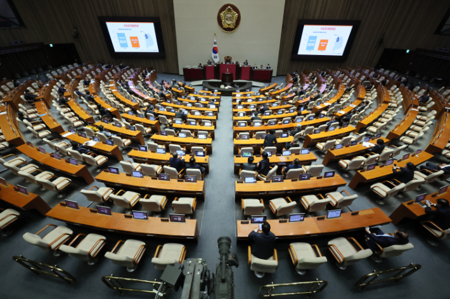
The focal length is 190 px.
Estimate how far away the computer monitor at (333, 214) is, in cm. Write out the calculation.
Opposite edges: (327, 214), (340, 213)
True size: about 31.7 cm
Apparent size = sqrt((340 - 327)^2 + (214 - 213)^2) = 13 px
Distance = focal length * true size / apparent size = 190 * 31.7 / 13 = 463.3 cm
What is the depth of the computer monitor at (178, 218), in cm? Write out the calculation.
Opposite edges: (169, 217), (185, 218)
True size: about 35.2 cm
Apparent size = sqrt((185 - 169)^2 + (218 - 217)^2) = 16 px
Distance = focal length * true size / apparent size = 190 * 35.2 / 16 = 418.0 cm
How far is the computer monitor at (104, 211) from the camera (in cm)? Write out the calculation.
Opposite edges: (97, 208), (110, 211)
True size: about 33.1 cm
Apparent size = sqrt((110 - 97)^2 + (211 - 208)^2) = 13 px
Distance = focal length * true size / apparent size = 190 * 33.1 / 13 = 483.8 cm
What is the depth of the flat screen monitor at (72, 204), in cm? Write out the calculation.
Opposite edges: (65, 199), (79, 208)
True size: about 40.3 cm
Apparent size = sqrt((79 - 65)^2 + (208 - 199)^2) = 17 px
Distance = focal length * true size / apparent size = 190 * 40.3 / 17 = 450.4 cm
